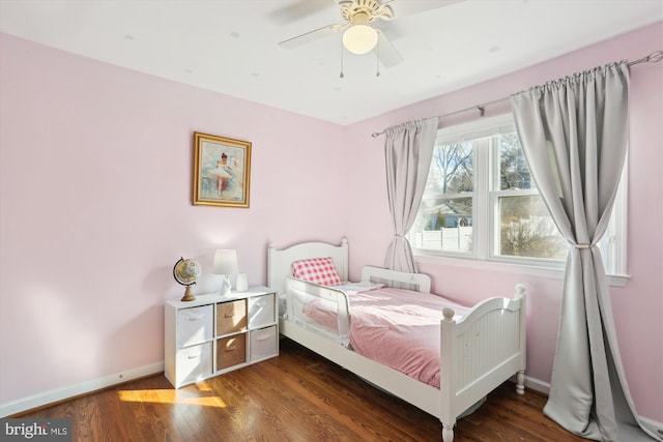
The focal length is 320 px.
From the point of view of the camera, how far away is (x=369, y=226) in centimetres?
362

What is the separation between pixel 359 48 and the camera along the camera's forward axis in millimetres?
1544

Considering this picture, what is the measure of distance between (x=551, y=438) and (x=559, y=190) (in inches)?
59.6

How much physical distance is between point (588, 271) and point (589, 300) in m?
0.18

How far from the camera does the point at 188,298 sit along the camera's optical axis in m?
2.55

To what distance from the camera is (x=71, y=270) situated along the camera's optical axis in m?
2.22

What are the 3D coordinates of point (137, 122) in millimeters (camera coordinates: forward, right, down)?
(2475, -1522, -771)

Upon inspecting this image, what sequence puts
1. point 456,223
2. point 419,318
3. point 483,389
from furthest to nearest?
point 456,223 → point 419,318 → point 483,389

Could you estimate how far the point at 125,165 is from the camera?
95.6 inches

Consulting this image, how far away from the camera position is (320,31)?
1611mm

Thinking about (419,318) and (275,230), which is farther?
(275,230)

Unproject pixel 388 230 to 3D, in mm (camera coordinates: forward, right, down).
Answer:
(3381, 615, 100)

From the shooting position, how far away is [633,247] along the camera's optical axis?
1.94m

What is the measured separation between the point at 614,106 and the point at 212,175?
2.94 m

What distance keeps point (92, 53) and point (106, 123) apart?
1.57 ft

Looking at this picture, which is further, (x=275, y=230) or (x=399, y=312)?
(x=275, y=230)

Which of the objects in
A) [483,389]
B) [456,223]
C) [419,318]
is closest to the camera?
[483,389]

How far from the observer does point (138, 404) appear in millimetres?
2150

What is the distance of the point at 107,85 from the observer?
7.70 ft

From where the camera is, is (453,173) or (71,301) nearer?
(71,301)

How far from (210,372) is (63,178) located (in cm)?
179

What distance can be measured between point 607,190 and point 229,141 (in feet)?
9.38

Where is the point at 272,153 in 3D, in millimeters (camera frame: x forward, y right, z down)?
(3266, -605, -696)
